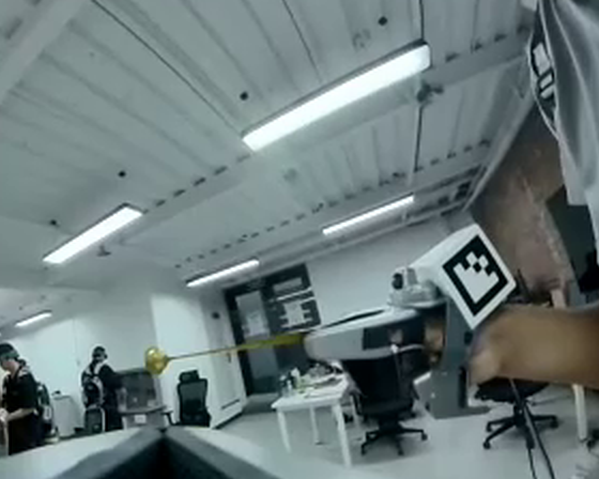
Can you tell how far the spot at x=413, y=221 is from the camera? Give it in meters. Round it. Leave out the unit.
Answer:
5.6
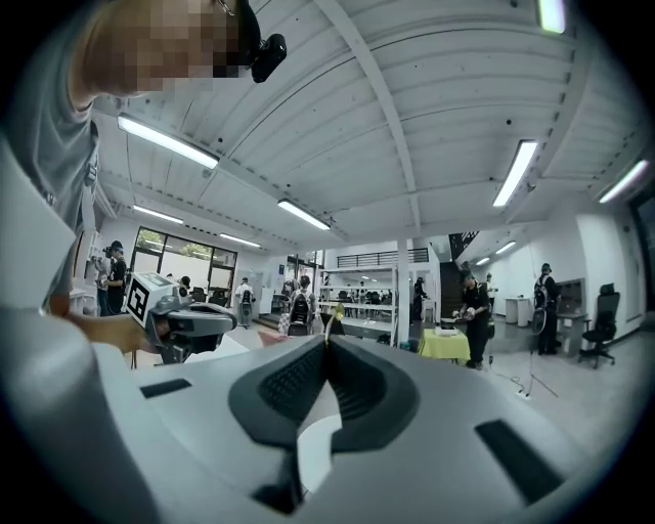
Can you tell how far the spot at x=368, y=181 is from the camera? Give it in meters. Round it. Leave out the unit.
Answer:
2.1
